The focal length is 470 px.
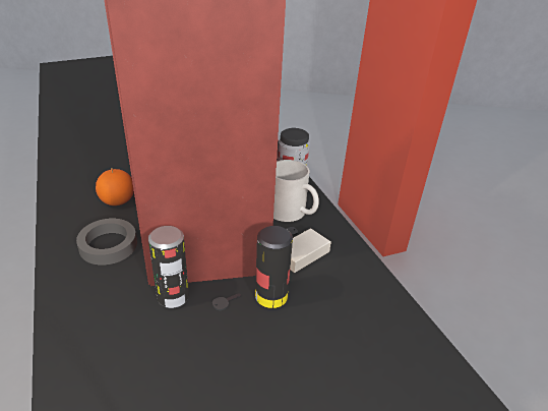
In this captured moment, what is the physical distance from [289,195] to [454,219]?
1.819 m

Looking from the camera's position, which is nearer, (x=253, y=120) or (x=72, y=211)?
(x=253, y=120)

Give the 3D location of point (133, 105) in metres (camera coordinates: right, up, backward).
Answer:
(-0.182, 0.130, -0.599)

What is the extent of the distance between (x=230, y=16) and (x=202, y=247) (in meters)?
0.360

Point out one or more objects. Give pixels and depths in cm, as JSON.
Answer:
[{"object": "mug", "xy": [292, 191], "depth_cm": 91.1}, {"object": "can", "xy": [272, 266], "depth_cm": 70.4}]

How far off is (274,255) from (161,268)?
17.0cm

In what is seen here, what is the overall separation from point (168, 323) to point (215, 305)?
0.261 feet

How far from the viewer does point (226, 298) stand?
770mm

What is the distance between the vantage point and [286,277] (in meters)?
0.730

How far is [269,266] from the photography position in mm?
705

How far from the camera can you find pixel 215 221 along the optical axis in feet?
2.411

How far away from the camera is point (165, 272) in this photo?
698mm

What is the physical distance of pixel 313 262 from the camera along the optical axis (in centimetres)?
85.7

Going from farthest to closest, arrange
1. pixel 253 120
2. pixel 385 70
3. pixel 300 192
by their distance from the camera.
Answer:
pixel 385 70, pixel 300 192, pixel 253 120

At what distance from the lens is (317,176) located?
2.783 meters

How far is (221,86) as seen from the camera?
2.005 ft

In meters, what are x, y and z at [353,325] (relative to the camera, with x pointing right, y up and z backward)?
(0.122, -0.186, -0.745)
